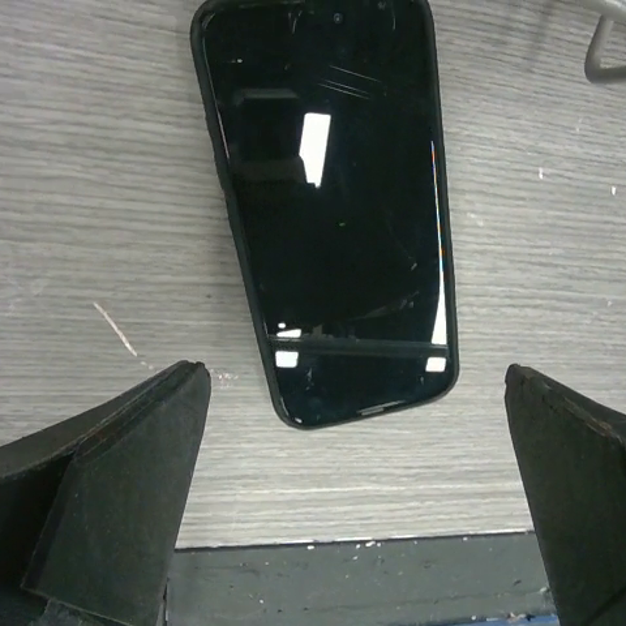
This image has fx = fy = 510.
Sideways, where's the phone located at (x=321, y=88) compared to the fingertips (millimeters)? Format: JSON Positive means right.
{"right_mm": -11}
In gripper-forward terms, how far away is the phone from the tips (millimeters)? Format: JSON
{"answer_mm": 80}
